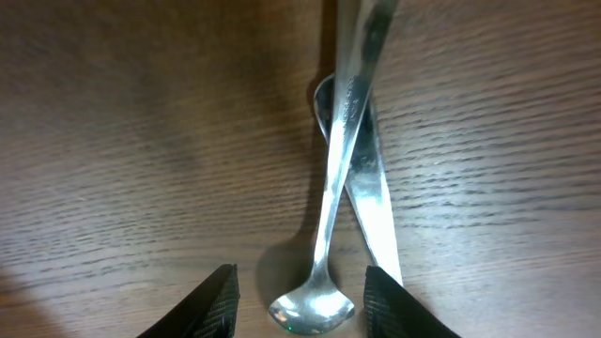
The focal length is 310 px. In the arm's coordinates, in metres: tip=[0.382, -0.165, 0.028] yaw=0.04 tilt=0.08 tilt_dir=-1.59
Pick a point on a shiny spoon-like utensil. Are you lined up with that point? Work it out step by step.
Shiny spoon-like utensil: at (314, 308)
Spot straight below the gripper: (298, 210)
Gap right in the picture ~ 0.009 m
Gap up in the picture ~ -0.062 m
Picture right, in the arm's axes = (cos(yaw), sin(yaw)) = (cos(0.04), sin(0.04)) = (0.999, 0.040)
Picture up, in the arm's axes = (-sin(yaw), cos(yaw)) = (-0.040, 0.999)
Move = gap right * picture right + gap up * picture up = 0.009 * (0.999, 0.040) + (-0.062) * (-0.040, 0.999) = (0.011, -0.062) m
New position = tip + move = (0.382, -0.165) + (0.011, -0.062) = (0.393, -0.227) m
Distance to move = sqrt(0.011**2 + (-0.062)**2) = 0.063 m
Lined up (within 0.02 m)? 0.063 >= 0.02, so no
